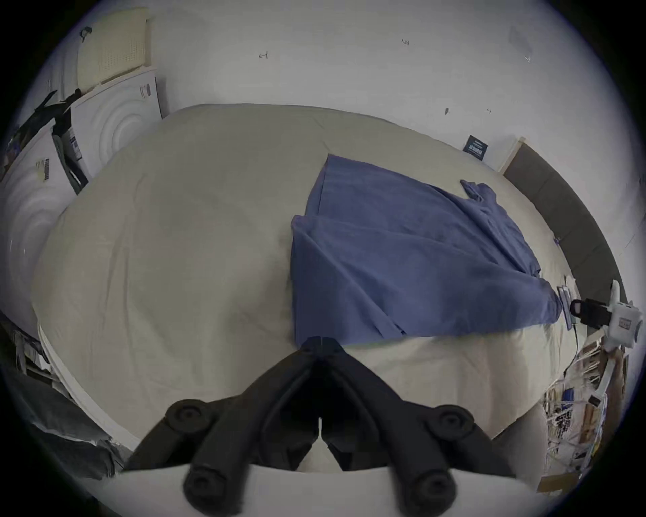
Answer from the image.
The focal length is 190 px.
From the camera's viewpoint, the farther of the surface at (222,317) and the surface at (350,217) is the surface at (350,217).
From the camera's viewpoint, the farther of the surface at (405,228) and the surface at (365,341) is the surface at (405,228).
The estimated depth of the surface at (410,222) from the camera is 280 mm.
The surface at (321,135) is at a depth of 451 mm.
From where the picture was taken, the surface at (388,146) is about 489 mm away.
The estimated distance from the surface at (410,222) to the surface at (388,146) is 355 mm.
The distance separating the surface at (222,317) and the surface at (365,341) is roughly 143 mm.
